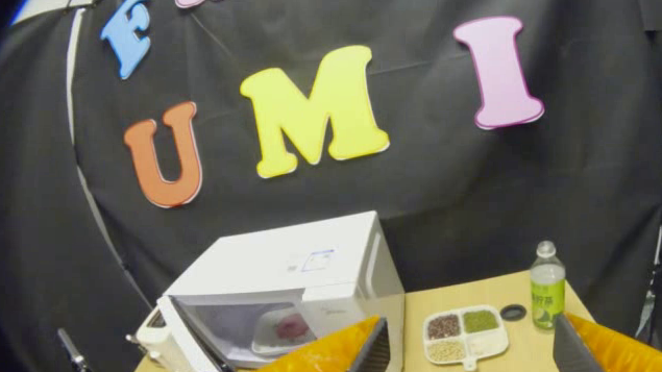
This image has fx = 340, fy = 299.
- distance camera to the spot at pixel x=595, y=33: 57 cm
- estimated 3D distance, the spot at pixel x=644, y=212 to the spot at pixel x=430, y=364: 81 cm
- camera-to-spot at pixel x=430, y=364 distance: 48 cm
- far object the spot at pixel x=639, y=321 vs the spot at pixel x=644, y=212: the spot at pixel x=639, y=321
